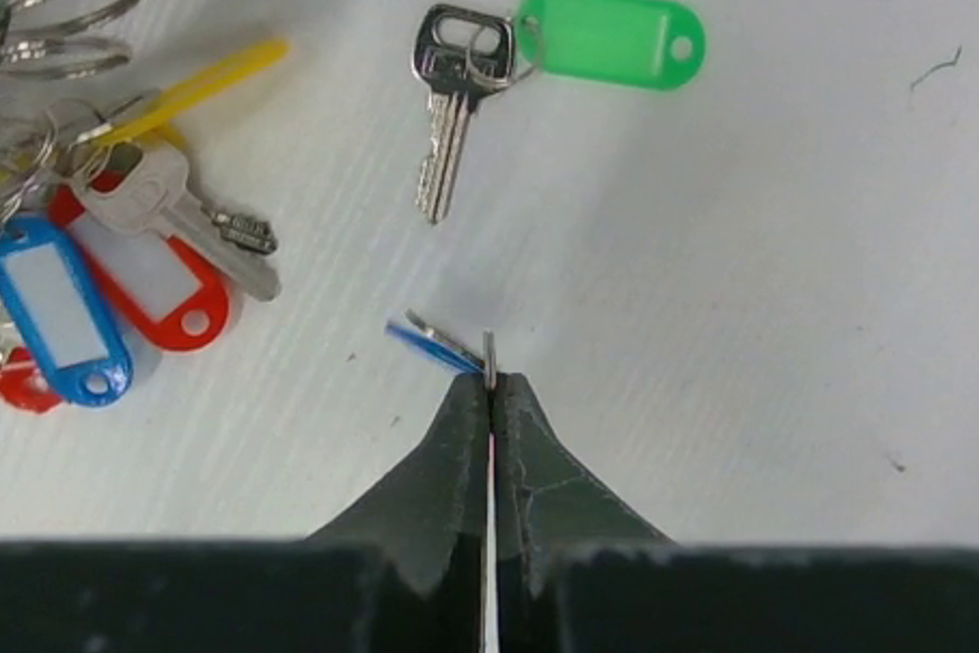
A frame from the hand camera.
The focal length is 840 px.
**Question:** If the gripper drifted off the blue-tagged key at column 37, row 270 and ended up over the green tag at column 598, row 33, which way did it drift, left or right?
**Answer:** Right.

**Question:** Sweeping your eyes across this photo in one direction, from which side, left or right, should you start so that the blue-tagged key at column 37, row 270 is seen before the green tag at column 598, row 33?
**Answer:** Left.

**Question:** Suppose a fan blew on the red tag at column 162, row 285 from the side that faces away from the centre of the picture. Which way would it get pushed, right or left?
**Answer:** Right.

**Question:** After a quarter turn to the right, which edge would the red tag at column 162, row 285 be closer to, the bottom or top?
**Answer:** Top.

